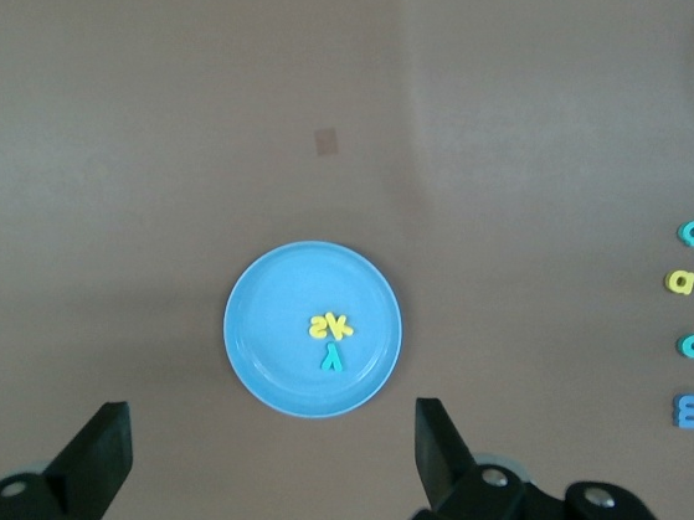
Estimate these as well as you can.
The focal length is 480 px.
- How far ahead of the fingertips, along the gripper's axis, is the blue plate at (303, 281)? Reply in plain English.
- The blue plate at (303, 281): 38.5cm.
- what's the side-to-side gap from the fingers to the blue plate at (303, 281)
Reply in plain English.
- My estimate is 0.7cm to the right.
